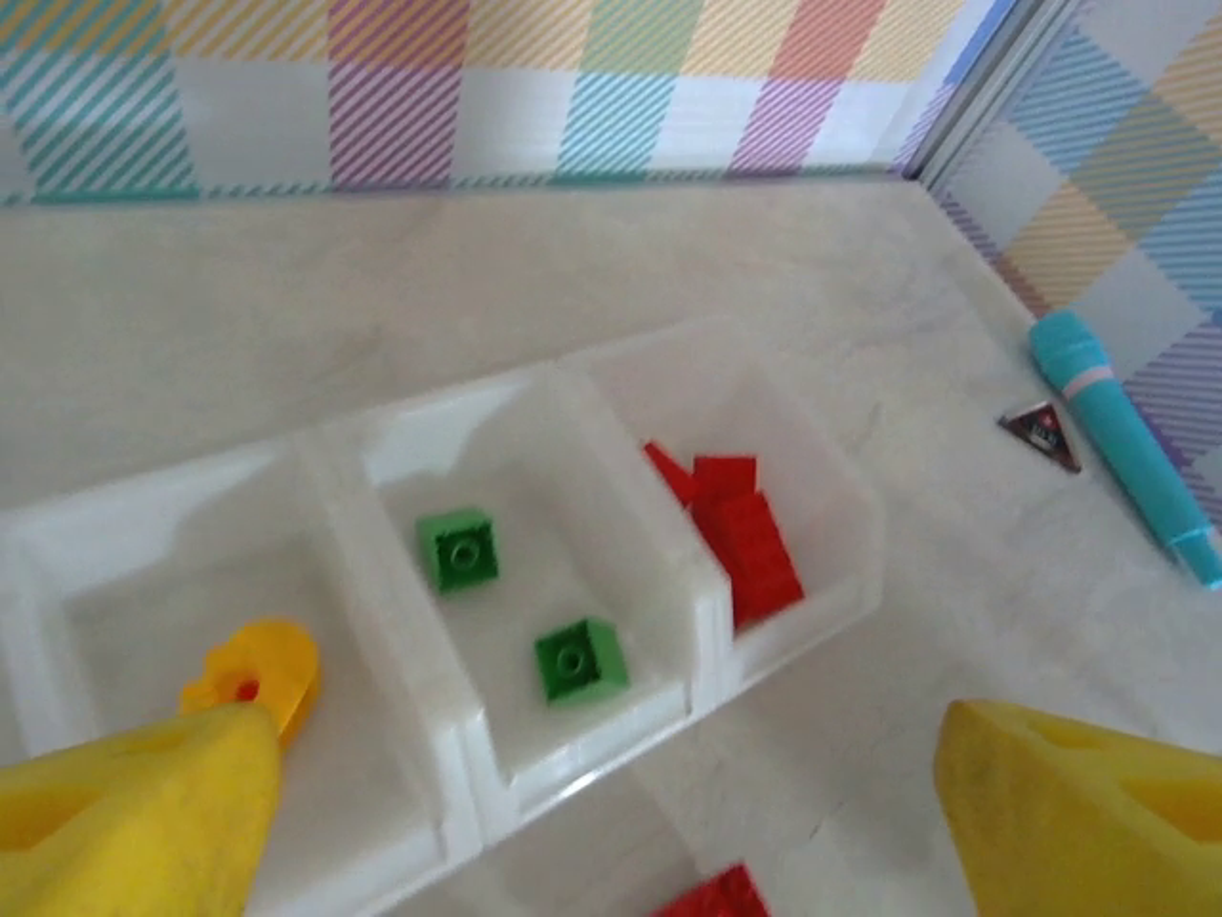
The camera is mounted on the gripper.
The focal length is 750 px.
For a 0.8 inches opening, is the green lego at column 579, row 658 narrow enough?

No

